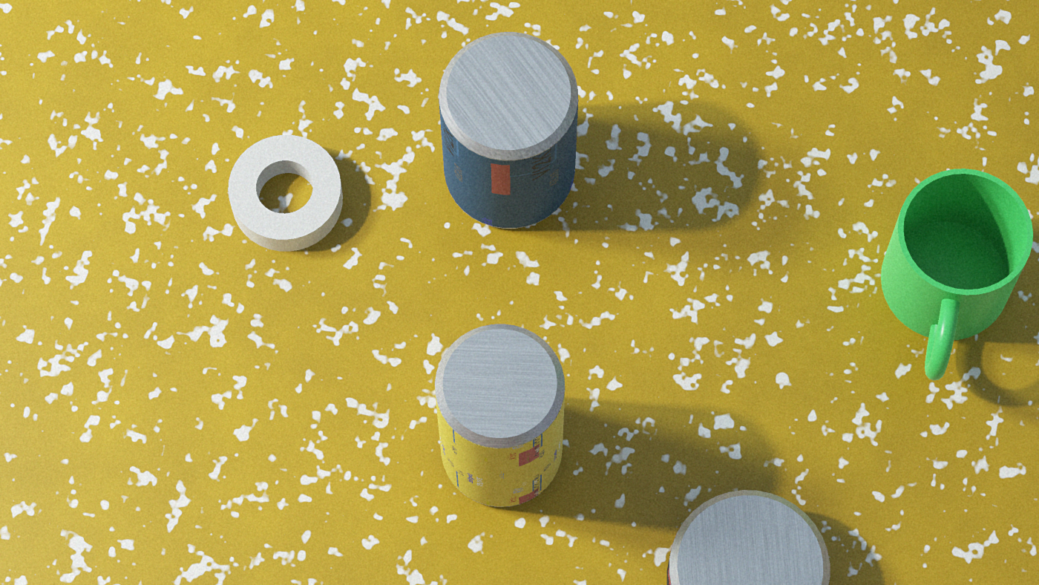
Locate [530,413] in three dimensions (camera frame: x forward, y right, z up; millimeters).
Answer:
(1422, 5, -61)

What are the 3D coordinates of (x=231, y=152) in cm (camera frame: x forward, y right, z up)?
(160.1, -16.4, 7.9)

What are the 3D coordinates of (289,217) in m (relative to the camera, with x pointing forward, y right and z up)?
(1.568, -0.128, 0.042)

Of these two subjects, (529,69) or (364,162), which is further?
(364,162)

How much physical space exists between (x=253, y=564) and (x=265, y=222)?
7.52 inches

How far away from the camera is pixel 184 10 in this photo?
1.631 meters

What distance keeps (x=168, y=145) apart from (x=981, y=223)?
45.9cm

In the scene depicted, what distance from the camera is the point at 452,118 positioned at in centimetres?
148.9

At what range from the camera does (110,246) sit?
1.583 m

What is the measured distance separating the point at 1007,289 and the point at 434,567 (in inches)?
13.45

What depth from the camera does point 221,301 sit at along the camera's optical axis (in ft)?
5.157

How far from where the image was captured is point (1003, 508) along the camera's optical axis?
1.531 m

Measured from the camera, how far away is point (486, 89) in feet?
4.903

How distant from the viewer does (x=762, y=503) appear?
1.496 meters

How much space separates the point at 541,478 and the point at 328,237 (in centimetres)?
19.4

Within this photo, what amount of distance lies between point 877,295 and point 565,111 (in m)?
0.217

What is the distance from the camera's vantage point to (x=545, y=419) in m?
1.422

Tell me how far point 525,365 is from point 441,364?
0.043m

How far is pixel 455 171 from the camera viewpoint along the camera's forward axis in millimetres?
1539
